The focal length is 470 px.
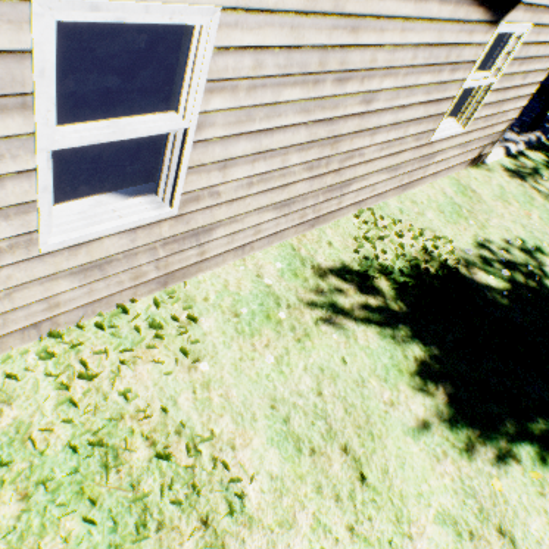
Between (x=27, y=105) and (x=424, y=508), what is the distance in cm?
388

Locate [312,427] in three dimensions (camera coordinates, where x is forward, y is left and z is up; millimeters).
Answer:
(3958, -324, -1247)

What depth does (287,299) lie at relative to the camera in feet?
15.9

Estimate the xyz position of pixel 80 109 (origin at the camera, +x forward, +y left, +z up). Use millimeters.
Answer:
(5954, 2460, 2112)

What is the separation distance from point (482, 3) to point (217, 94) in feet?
10.6

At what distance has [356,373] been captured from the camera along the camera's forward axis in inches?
176

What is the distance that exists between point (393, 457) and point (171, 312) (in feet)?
7.46

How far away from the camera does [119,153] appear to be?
5.59m

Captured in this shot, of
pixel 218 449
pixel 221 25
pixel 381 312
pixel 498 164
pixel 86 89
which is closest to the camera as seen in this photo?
pixel 221 25

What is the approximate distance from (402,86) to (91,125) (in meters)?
3.74

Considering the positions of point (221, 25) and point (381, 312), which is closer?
point (221, 25)

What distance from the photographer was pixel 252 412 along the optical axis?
3.89 m

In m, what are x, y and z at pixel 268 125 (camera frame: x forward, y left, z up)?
(3.71, 0.04, 1.20)

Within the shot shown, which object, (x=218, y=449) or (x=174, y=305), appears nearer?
(x=218, y=449)

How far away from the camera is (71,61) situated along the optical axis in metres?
6.68

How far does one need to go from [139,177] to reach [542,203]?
6.97 meters

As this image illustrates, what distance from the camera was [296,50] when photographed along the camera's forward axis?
3.30 meters

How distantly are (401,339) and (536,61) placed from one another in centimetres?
502

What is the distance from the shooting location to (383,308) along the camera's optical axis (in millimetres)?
5167

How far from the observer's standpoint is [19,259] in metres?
3.05

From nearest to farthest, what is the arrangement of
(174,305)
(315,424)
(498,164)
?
(315,424) → (174,305) → (498,164)

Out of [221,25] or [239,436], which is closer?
[221,25]

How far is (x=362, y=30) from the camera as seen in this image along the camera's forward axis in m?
3.61
